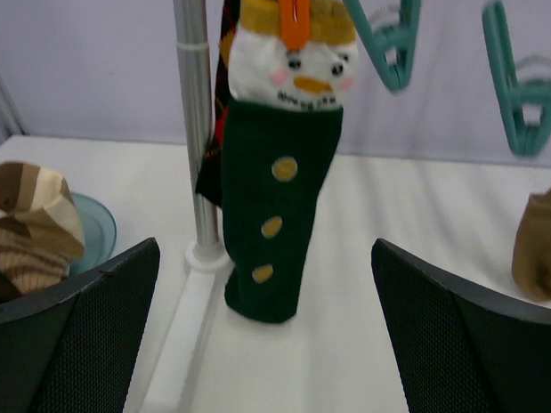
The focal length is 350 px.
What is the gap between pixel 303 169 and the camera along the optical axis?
0.747 ft

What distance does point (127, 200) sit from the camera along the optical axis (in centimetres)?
49.4

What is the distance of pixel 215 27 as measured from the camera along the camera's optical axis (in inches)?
19.82

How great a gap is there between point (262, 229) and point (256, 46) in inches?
4.83

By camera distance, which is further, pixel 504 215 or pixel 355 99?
pixel 355 99

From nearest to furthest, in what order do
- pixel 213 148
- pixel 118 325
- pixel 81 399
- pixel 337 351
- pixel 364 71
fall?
pixel 81 399 → pixel 118 325 → pixel 213 148 → pixel 337 351 → pixel 364 71

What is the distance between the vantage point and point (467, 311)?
0.262ft

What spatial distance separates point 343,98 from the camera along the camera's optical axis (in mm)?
204

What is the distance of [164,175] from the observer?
0.538m

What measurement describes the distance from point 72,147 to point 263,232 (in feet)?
1.611

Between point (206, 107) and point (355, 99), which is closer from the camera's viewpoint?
point (206, 107)

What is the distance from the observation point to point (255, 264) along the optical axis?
271 millimetres

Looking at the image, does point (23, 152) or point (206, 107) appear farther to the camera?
point (23, 152)

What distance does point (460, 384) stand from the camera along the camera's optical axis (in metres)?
0.083

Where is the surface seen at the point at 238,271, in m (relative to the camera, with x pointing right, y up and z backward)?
(-0.031, -0.053, -0.288)

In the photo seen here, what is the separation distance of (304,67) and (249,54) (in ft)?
0.097

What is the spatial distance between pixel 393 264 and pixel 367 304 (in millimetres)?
274

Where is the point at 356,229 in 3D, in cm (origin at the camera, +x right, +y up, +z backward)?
(10.7, -3.0, -46.5)

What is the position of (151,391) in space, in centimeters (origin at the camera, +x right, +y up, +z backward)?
(-10.4, -15.5, -29.0)

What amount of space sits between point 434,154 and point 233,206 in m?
0.480

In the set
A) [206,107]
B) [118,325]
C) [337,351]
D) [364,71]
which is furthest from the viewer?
[364,71]

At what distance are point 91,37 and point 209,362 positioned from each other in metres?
0.498

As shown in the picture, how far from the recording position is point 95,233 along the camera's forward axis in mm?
364
